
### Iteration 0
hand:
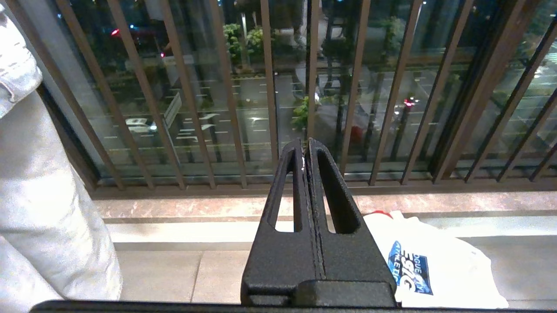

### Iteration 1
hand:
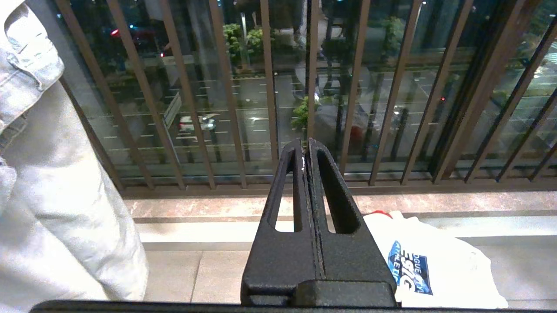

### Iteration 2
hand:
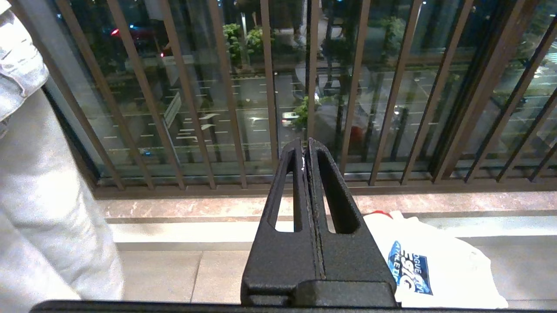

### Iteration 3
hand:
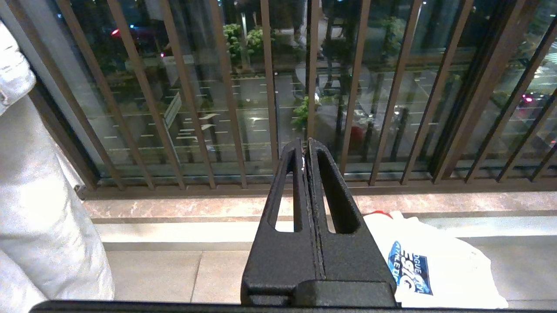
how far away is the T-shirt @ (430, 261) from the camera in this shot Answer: The camera is 34.6 inches from the T-shirt @ (430, 261).
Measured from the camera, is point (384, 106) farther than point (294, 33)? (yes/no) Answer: yes
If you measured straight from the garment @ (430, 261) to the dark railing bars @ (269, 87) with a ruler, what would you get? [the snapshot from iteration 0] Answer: Estimated: 28.9 inches.
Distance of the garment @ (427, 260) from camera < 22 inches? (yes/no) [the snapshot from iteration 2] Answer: no
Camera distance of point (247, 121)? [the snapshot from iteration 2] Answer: Somewhere near 38.4 inches.
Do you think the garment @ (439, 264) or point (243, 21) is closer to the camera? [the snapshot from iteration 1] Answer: It looks like point (243, 21) is nearer.
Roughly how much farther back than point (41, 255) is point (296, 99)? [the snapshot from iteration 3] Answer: Point (296, 99) sits 13.3 inches further back.
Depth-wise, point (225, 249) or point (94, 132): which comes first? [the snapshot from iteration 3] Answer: The closer one is point (94, 132).
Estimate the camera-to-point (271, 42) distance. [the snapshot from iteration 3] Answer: It's roughly 30.9 inches from the lens.
